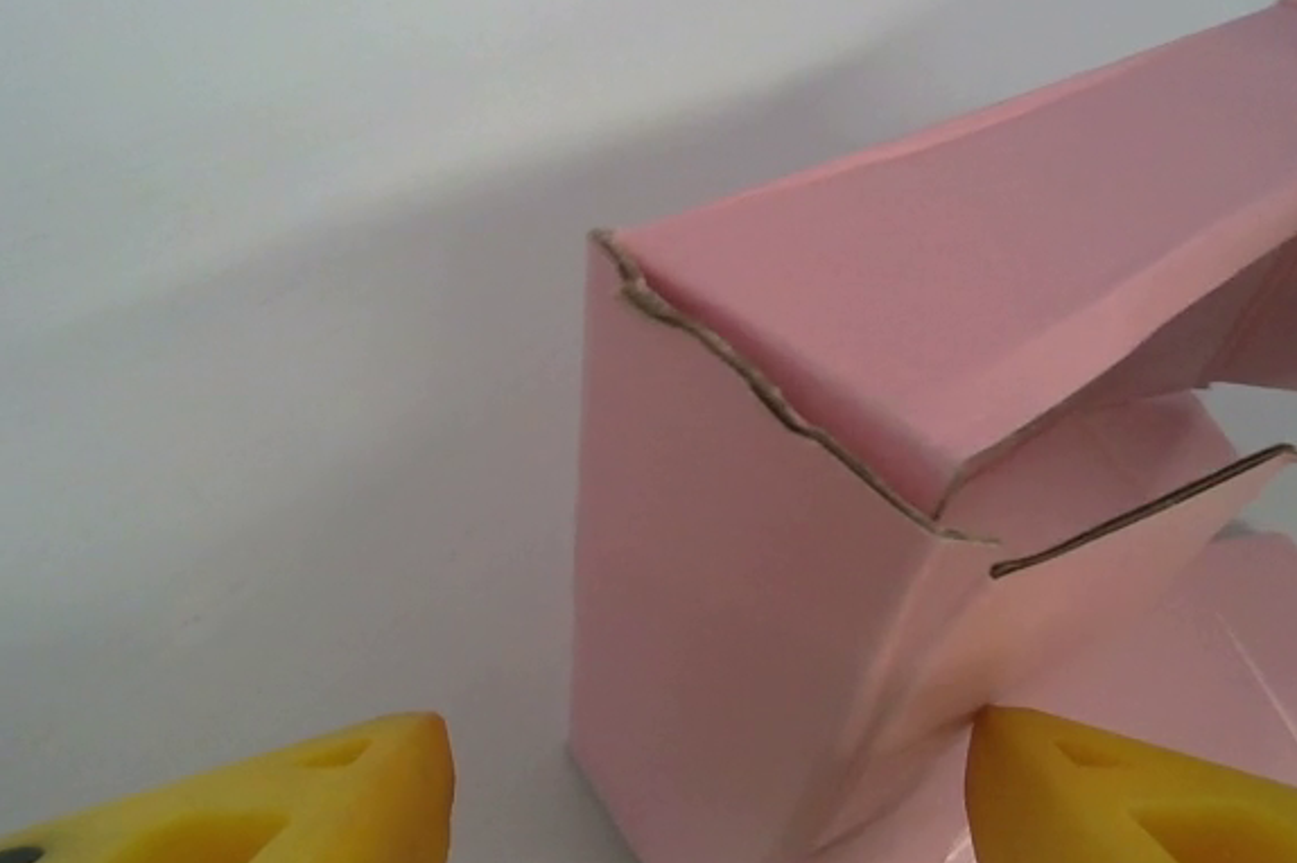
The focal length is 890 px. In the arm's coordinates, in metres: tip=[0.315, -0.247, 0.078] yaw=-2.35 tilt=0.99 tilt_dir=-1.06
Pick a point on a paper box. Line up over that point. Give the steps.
Paper box: pixel (900, 443)
Spot straight below the gripper: (693, 760)
Error right in the picture ~ -0.005 m (measured in the arm's xy plane; from this camera angle, the point appears right of the landing spot)
Error up in the picture ~ 0.013 m
Picture right, in the arm's axes = (cos(yaw), sin(yaw)) = (cos(-2.35), sin(-2.35)) = (-0.703, -0.711)
Picture up, in the arm's axes = (-sin(yaw), cos(yaw)) = (0.711, -0.703)
Move = error right * picture right + error up * picture up = -0.005 * (-0.703, -0.711) + 0.013 * (0.711, -0.703) = (0.013, -0.006) m
Goal = tip + move = (0.315, -0.247) + (0.013, -0.006) = (0.328, -0.253) m
Distance to move = sqrt(0.013**2 + (-0.006)**2) = 0.014 m
Already lined up (within 0.02 m)? 0.014 < 0.02, so yes
